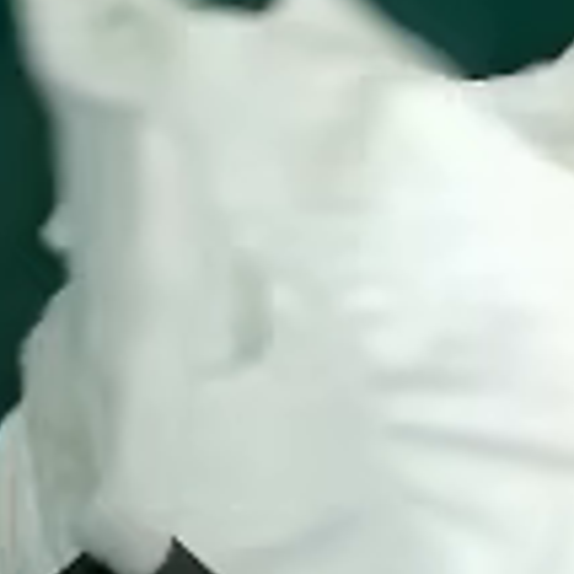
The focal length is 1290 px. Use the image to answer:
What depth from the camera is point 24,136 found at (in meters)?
0.39

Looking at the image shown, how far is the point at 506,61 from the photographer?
0.44 metres

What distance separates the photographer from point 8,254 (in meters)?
0.39

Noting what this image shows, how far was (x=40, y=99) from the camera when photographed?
0.39 m

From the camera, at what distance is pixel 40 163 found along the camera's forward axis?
1.280ft

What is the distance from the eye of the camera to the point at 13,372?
386 millimetres
